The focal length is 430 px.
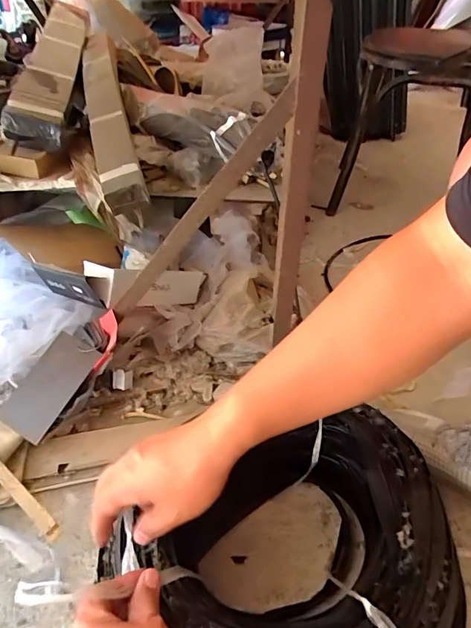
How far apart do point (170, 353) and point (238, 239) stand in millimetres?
327

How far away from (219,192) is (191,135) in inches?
15.56

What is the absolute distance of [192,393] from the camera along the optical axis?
796 mm

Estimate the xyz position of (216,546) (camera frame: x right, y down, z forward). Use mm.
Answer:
(-27, 323, 599)

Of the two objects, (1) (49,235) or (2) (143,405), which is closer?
(2) (143,405)

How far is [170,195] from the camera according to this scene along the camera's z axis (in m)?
0.945

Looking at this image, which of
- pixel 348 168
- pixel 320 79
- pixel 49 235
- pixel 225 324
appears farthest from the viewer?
pixel 348 168

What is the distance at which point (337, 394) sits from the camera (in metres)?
0.370

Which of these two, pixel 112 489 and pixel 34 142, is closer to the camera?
pixel 112 489

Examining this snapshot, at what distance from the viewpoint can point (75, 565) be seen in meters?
0.581

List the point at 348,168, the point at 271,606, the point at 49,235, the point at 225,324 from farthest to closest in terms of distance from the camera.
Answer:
the point at 348,168 > the point at 49,235 > the point at 225,324 > the point at 271,606

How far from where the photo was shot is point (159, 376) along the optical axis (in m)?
0.800

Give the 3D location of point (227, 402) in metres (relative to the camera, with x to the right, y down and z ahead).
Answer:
(-0.007, 0.078, 0.380)

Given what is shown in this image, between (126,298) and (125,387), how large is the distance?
6.54 inches

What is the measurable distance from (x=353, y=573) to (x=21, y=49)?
1791mm

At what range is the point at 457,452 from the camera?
61.0cm

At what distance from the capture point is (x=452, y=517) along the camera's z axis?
2.085ft

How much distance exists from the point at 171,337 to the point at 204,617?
0.482 m

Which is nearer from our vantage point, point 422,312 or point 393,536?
point 422,312

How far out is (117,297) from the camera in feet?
2.480

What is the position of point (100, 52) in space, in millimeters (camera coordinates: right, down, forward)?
(-471, -910, 1500)

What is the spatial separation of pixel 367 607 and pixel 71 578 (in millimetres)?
383

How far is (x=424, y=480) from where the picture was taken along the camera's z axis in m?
0.524
